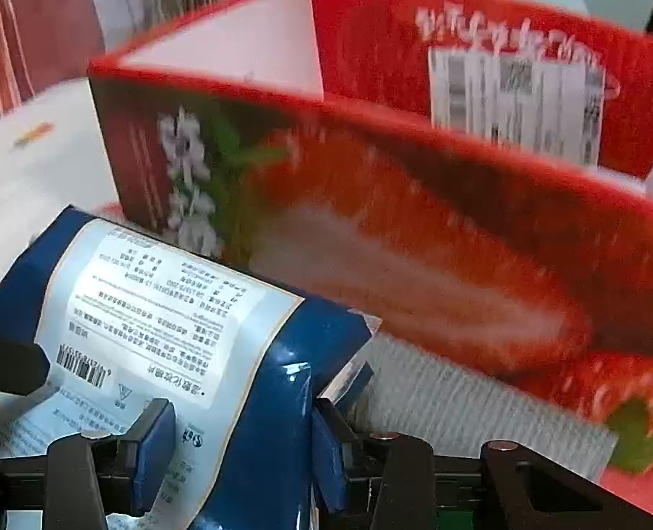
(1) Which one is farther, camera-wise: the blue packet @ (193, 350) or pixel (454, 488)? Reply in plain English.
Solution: I think the blue packet @ (193, 350).
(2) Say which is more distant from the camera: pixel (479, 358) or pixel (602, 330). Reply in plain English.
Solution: Pixel (479, 358) is further.
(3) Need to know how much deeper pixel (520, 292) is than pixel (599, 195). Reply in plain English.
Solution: Estimated 3.7 centimeters.
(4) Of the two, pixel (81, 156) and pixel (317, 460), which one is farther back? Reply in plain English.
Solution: Looks like pixel (81, 156).
